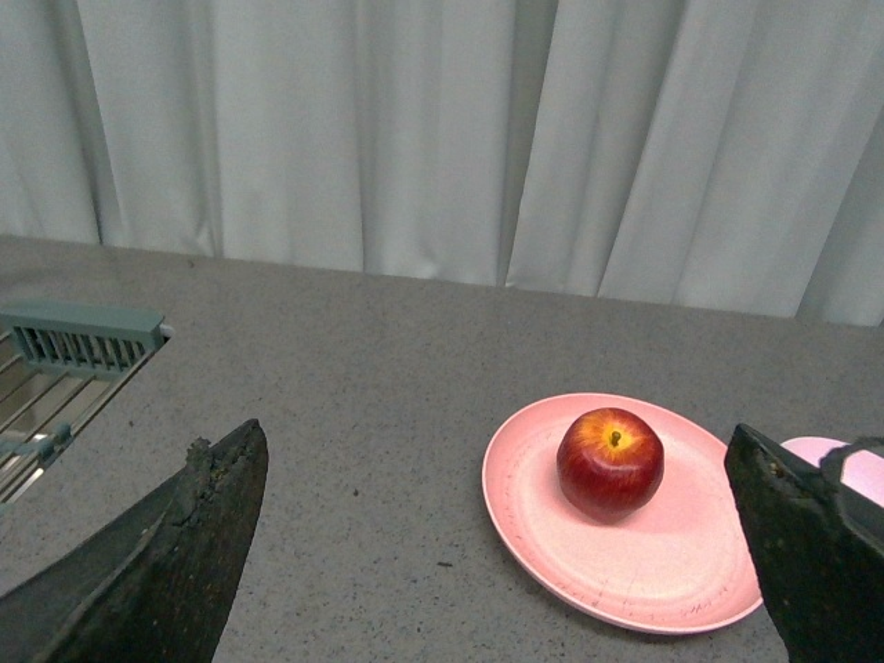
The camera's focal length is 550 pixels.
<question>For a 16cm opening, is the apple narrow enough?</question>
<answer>Yes.</answer>
